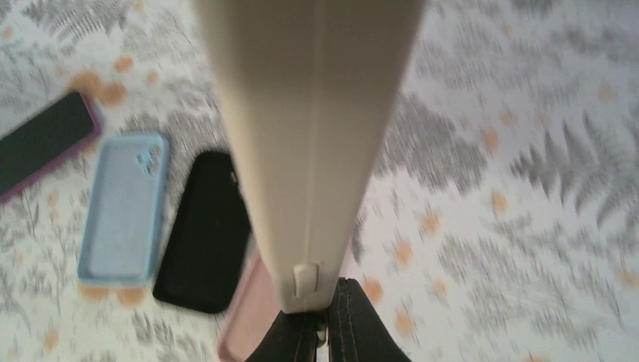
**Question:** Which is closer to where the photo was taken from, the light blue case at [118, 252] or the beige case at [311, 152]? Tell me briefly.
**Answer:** The beige case is nearer the lens.

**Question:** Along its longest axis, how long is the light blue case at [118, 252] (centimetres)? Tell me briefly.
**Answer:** I'd guess 15.5 cm.

